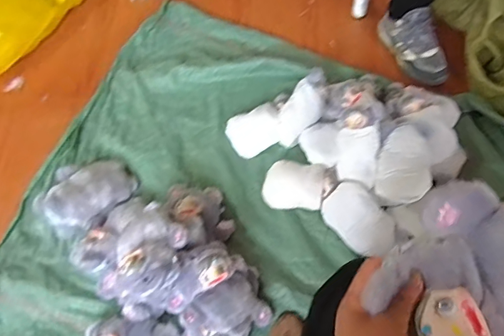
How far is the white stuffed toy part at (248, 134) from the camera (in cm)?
103.2
